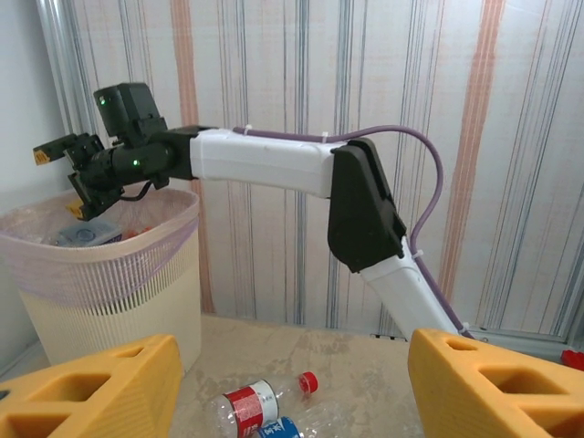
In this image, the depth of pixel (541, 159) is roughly 60.5 centimeters.
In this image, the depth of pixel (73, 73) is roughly 70.7 centimeters.
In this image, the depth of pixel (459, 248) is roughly 68.8 centimeters.
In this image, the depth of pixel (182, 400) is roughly 57.2 centimeters.
